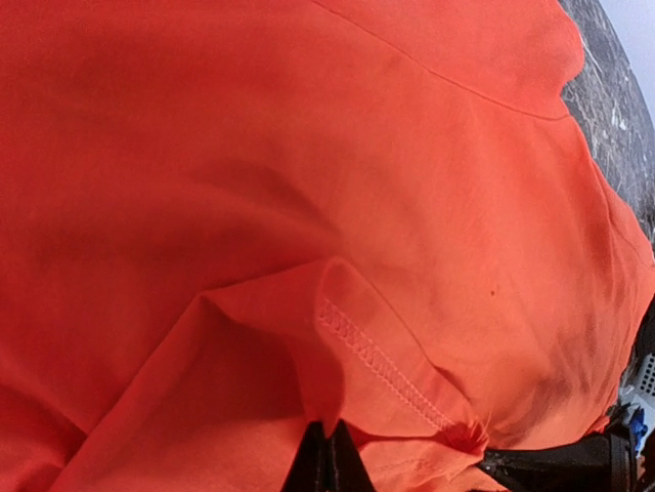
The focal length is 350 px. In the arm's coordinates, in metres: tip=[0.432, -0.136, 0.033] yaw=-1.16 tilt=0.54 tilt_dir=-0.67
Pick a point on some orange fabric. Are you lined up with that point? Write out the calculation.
Orange fabric: at (285, 214)
Where the gripper would land: (310, 415)
Offset right in the picture ≈ -0.006 m
Offset up in the picture ≈ 0.062 m
Picture right, in the arm's axes = (cos(yaw), sin(yaw)) = (cos(-1.16), sin(-1.16)) = (0.399, -0.917)
Picture up, in the arm's axes = (-sin(yaw), cos(yaw)) = (0.917, 0.399)
Move = offset right · picture right + offset up · picture up = -0.006 · (0.399, -0.917) + 0.062 · (0.917, 0.399) = (0.054, 0.030) m
New position = tip + move = (0.432, -0.136) + (0.054, 0.030) = (0.486, -0.106) m
Length of the move = √(0.054² + 0.030²) = 0.062 m
Lined up (within 0.02 m)? 0.062 ≥ 0.02, so no
